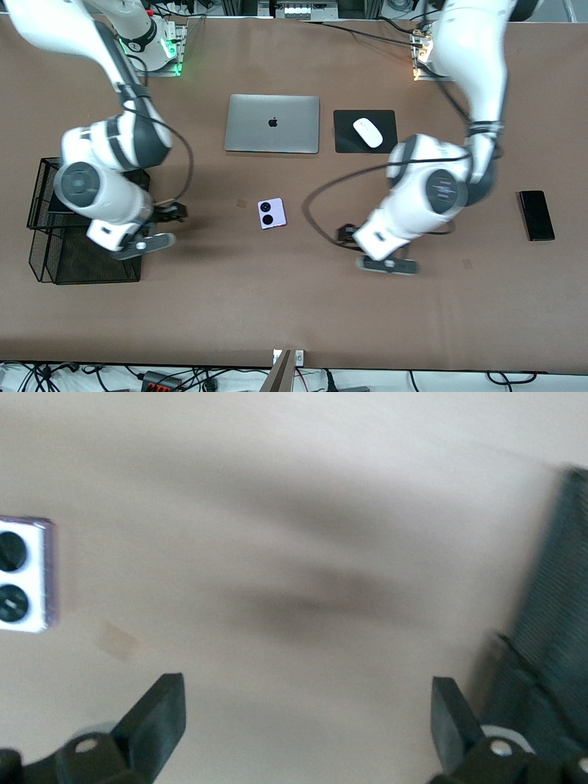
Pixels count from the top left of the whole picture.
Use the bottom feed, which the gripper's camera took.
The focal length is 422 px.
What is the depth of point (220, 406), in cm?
30.0
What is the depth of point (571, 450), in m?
0.299
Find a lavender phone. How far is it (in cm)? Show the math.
Position in the image: (16, 575)
Opposite edges: (23, 518), (23, 631)
Span in pixels = 631 - 518 = 113 px
Real span: about 8.8 cm
Depth = focal length * real span / span in pixels = 422 * 8.8 / 113 = 32.9 cm
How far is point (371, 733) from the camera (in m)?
0.342
